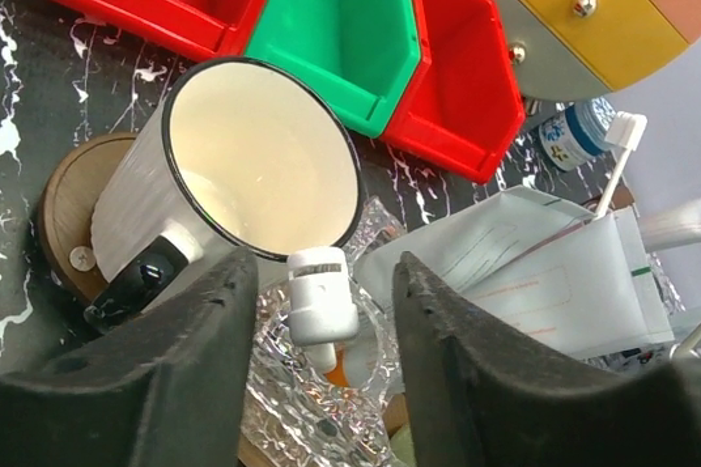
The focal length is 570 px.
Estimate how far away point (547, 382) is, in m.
0.07
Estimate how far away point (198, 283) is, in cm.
11.6
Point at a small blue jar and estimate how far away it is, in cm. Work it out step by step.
Pixel: (572, 132)
Opposite edges: (544, 152), (615, 114)
Span in pixels = sqrt((615 - 544)**2 + (152 - 114)**2) = 81 px
True span ~ 8.6 cm
Depth = focal length * true span / span in pixels = 570 * 8.6 / 81 = 60.5 cm
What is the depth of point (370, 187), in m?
0.43
